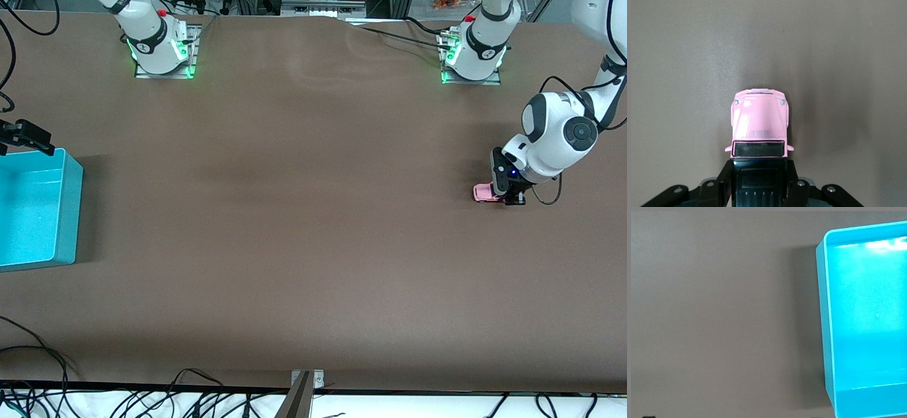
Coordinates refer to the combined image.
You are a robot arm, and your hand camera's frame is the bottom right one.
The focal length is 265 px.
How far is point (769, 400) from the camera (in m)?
0.559
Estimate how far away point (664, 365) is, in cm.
54.7
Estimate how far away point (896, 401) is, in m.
0.483
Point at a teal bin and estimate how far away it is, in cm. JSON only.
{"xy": [828, 333], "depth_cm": 45.9}
